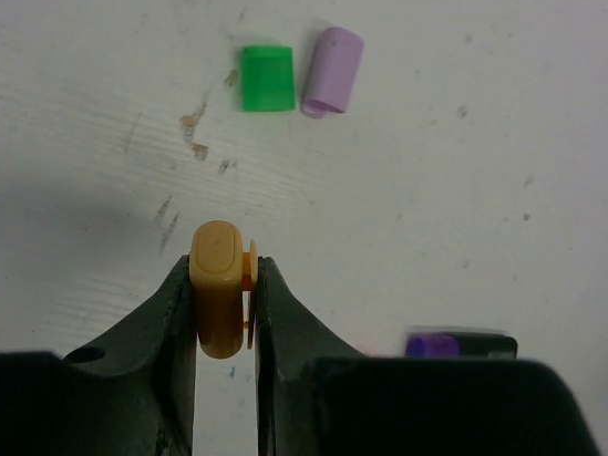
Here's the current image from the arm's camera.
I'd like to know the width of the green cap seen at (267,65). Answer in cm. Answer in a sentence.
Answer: The width of the green cap seen at (267,65) is 2.4 cm.
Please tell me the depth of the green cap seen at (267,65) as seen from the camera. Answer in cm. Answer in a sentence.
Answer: Along the camera's viewing axis, the green cap seen at (267,65) is 20.5 cm out.
